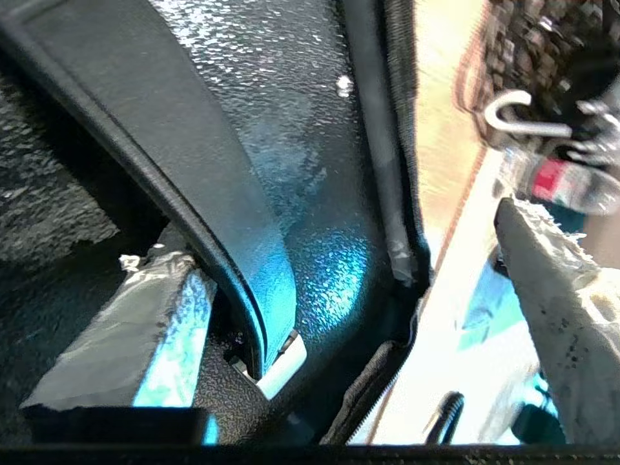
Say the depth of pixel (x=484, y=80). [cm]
That's 55.2 cm.
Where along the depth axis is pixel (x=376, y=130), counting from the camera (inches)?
It's 16.9 in away.
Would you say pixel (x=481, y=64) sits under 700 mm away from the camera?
Yes.
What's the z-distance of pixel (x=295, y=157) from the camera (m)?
It's roughly 0.362 m from the lens.
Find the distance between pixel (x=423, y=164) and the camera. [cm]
I'd estimate 52.7 cm.
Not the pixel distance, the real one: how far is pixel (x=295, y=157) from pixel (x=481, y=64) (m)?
Somewhere around 0.330 m.
